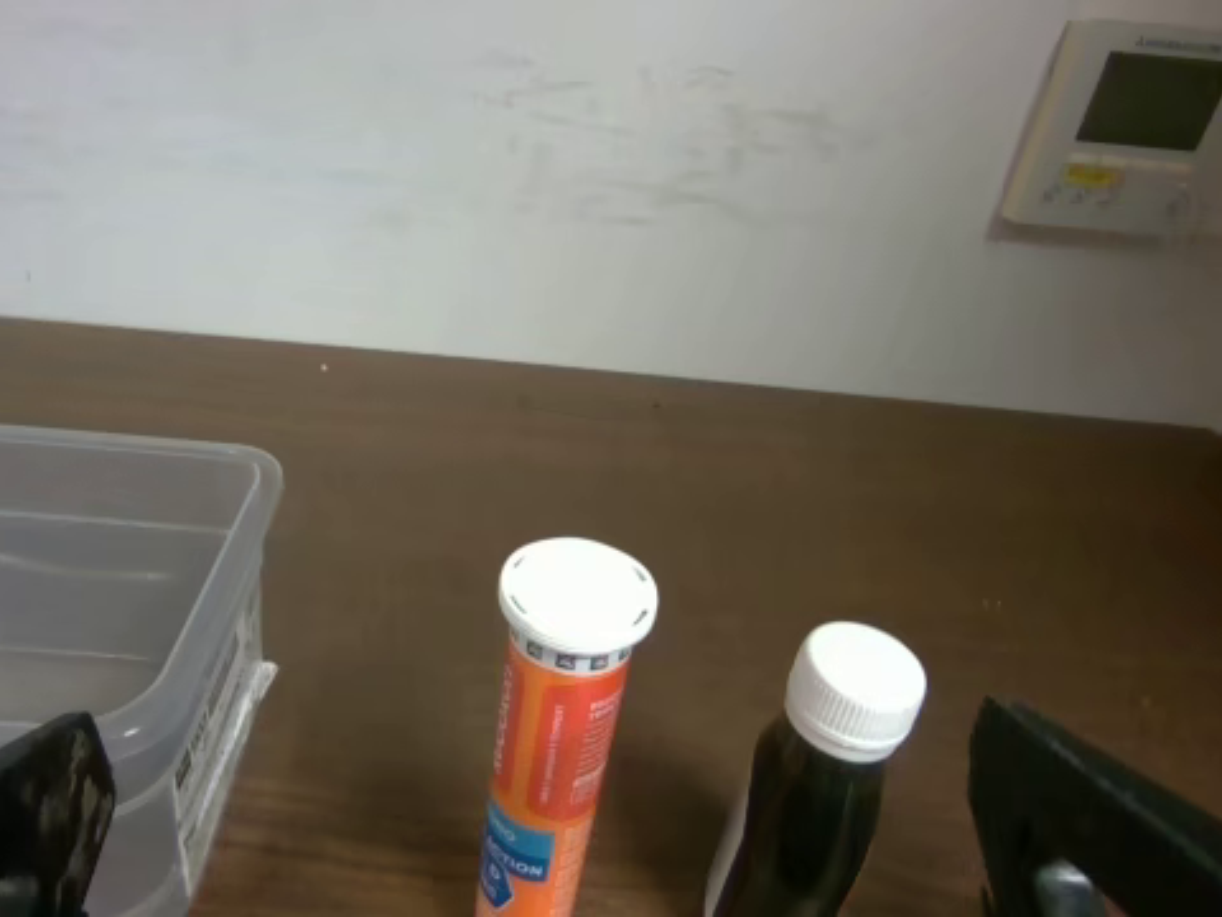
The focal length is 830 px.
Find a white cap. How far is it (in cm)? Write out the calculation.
Location: (856, 689)
Opposite edges: (827, 753), (880, 629)
Apparent span = √((880 − 827)² + (753 − 629)²) = 135 px
Physical span ≈ 3.3 cm
Distance from the camera = focal length × physical span ÷ apparent span = 830 × 3.3 ÷ 135 = 20.3 cm
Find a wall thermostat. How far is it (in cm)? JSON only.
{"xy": [1151, 113], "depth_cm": 53.3}
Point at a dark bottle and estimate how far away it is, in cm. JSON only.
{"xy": [800, 831], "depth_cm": 20.1}
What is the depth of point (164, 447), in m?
0.283
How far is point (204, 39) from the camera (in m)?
0.536
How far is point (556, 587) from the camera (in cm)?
17.5
